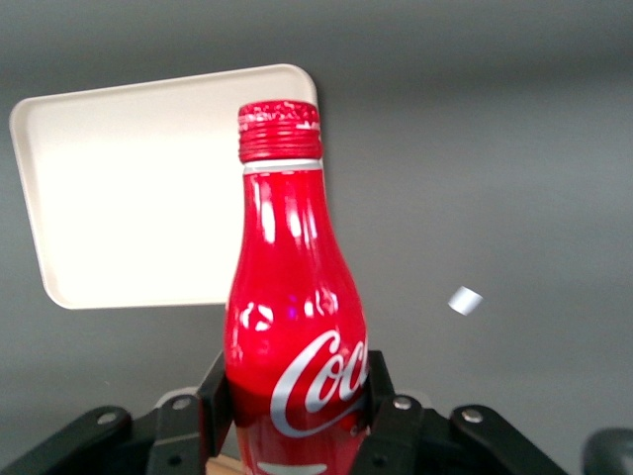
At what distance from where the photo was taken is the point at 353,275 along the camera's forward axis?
44.3 cm

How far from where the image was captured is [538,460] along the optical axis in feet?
0.269

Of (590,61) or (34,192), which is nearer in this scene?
(590,61)

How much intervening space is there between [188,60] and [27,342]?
17.15 inches

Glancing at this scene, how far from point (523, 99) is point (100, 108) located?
480 millimetres

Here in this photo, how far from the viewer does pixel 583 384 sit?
0.425 meters

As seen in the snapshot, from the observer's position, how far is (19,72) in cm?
46.0

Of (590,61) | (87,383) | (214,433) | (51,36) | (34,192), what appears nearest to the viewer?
(214,433)

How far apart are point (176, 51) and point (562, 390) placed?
585mm

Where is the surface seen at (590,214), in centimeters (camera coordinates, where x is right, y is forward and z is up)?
(28.5, 39.9, 2.5)

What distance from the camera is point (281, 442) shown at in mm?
120

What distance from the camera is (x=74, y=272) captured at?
491 millimetres

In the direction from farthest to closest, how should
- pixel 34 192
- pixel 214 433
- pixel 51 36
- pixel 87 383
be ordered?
pixel 87 383 → pixel 34 192 → pixel 51 36 → pixel 214 433

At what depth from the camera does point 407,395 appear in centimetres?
10.7

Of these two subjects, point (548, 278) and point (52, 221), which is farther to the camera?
point (52, 221)

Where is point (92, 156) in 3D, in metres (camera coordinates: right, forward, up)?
(-0.280, 0.464, 0.100)

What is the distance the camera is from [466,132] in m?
0.405

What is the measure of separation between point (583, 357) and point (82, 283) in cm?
61.1

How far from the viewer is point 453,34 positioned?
1.292 ft

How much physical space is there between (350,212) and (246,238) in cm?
31.6

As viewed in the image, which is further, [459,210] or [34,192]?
[34,192]

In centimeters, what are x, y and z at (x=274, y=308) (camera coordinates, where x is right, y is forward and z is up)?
(-1.4, 11.5, -2.1)

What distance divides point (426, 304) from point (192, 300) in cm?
28.3
